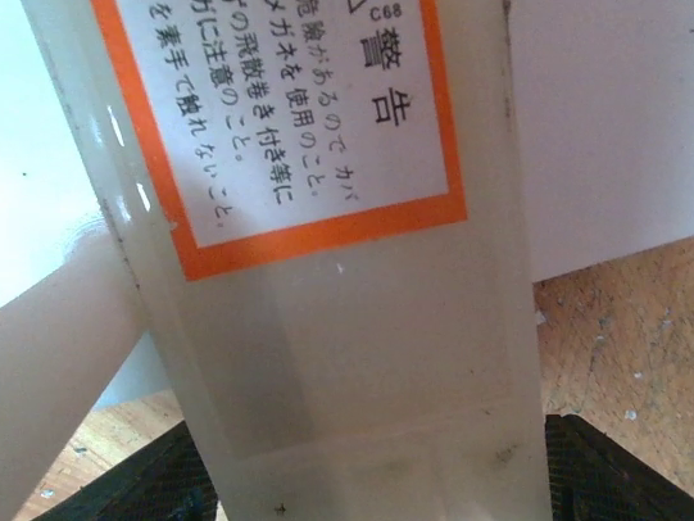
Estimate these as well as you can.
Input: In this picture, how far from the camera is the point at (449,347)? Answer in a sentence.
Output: The point at (449,347) has a depth from the camera of 0.064m.
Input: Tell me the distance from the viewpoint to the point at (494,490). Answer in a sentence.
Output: The depth at the point at (494,490) is 0.072m.
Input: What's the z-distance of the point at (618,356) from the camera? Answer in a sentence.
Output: Measured from the camera, the point at (618,356) is 0.106m away.
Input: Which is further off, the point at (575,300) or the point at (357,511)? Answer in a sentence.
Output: Of the point at (575,300) and the point at (357,511), the one sitting further away is the point at (575,300).
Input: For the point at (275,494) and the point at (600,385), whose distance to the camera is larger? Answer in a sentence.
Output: As for the point at (275,494) and the point at (600,385), the farther away is the point at (600,385).
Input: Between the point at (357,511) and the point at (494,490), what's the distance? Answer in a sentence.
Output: The straight-line distance between the point at (357,511) and the point at (494,490) is 0.020m.
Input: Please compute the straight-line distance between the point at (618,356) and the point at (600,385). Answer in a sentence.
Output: Between the point at (618,356) and the point at (600,385), the distance is 0.008m.
